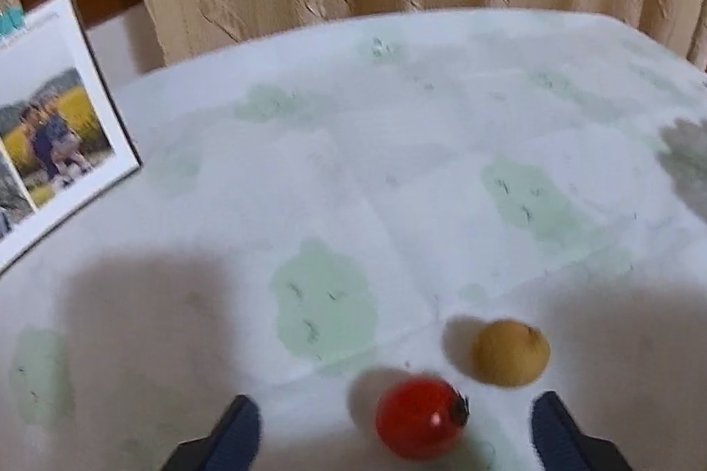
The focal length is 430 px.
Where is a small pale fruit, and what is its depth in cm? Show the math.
Location: (509, 352)
Opposite edges: (511, 319), (511, 386)
Apparent size = 386 - 319 = 67 px
Physical size ≈ 2.4 cm
Depth = focal length × physical size / apparent size = 430 × 2.4 / 67 = 15.4 cm
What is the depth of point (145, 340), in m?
0.170
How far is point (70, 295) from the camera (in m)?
0.186
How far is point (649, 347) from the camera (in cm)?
16.4
